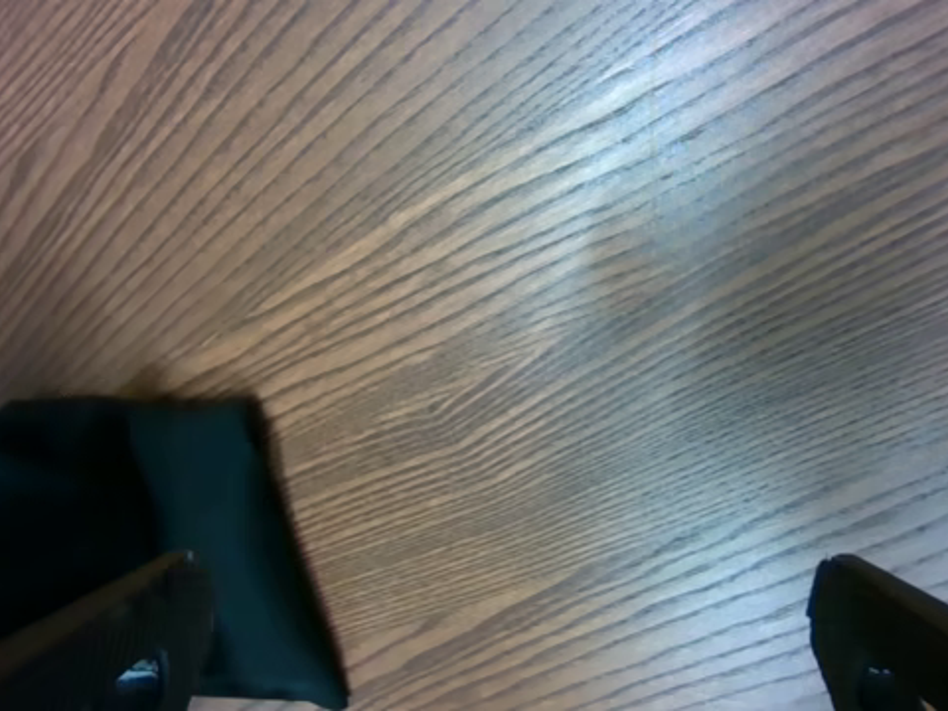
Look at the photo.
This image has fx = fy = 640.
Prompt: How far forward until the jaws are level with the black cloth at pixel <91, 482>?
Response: Around 17.8 cm.

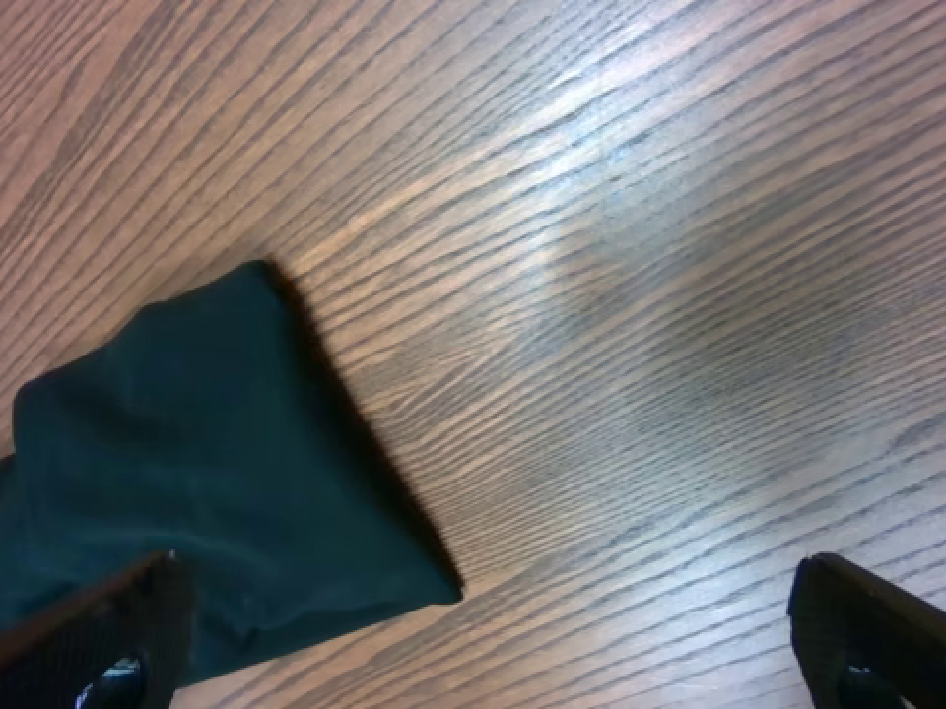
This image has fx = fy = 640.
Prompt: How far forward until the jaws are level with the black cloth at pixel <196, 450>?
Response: Around 16.9 cm.

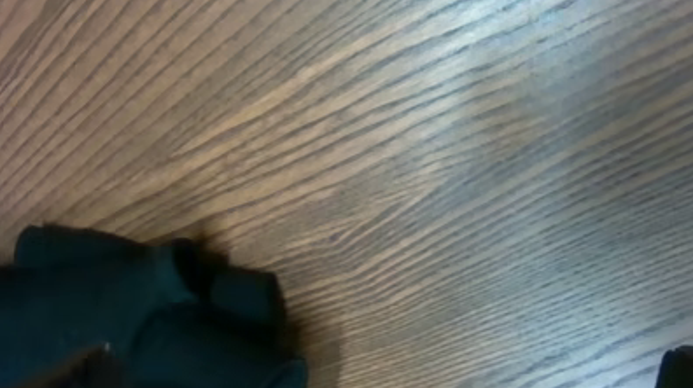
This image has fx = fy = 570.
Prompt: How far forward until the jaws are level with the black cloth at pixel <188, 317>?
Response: Around 14.0 cm.

